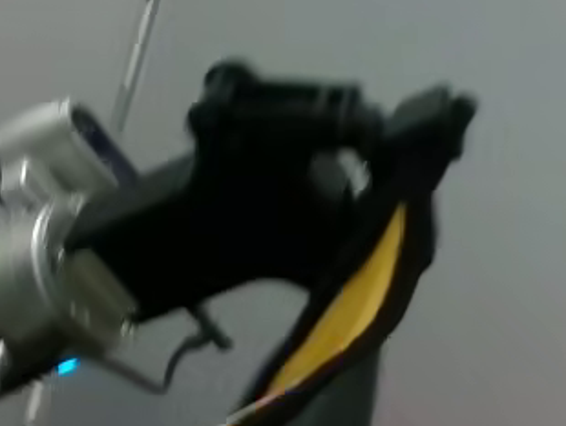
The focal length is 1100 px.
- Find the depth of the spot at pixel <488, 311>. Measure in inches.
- ~29.3 in
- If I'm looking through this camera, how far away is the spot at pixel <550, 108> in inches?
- ~29.0 in
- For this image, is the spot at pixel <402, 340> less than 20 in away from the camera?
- Nope
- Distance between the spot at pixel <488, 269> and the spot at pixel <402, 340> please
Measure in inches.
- ~3.0 in
